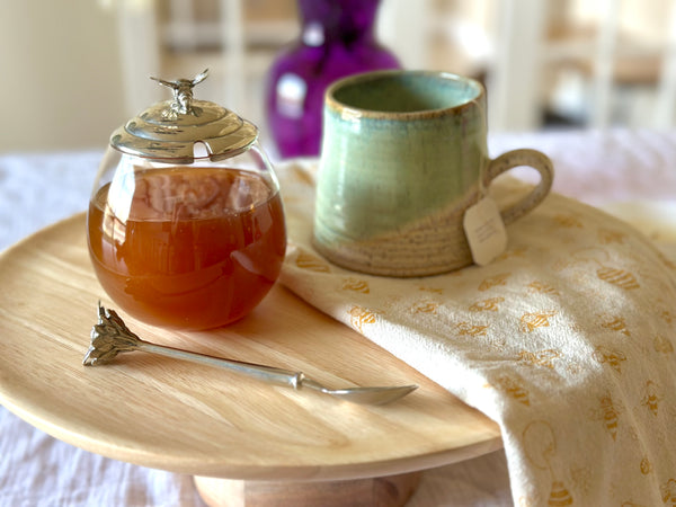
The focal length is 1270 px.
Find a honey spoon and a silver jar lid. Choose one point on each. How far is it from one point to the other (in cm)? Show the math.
Honey spoon: at (127, 340), depth ≈ 60.4 cm
Silver jar lid: at (184, 127), depth ≈ 58.3 cm
Gap in the image plane ≈ 10.3 cm
Depth gap = 60.4 - 58.3 = 2.1 cm
Straight-line distance = √(gap in the image plane² + depth gap²) = √(10.3² + 2.1²) = 10.5 cm
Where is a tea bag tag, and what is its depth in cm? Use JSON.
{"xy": [485, 231], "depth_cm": 66.7}
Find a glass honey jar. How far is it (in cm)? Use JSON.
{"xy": [186, 215], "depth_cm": 60.1}
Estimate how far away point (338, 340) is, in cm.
61.9
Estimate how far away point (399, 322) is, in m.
0.610
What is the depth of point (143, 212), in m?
0.601
